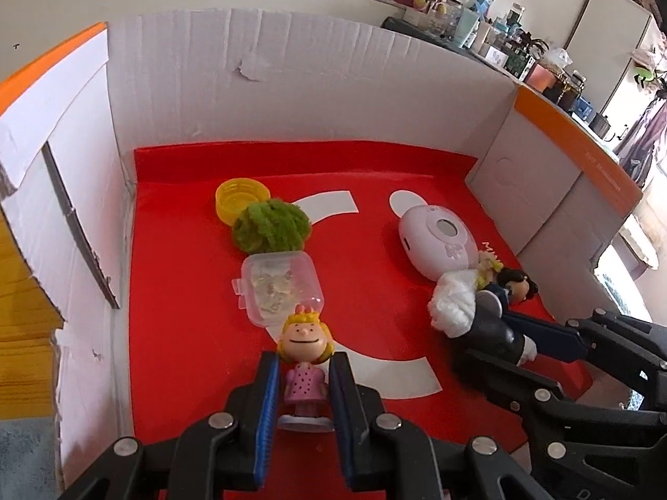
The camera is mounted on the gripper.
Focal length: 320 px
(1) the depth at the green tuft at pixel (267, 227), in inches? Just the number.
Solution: 5.7
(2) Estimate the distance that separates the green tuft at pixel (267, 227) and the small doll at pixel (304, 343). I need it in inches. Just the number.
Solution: 2.3
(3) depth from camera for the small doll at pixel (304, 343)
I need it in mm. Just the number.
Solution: 118
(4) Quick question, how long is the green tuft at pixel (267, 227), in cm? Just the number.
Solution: 3.8
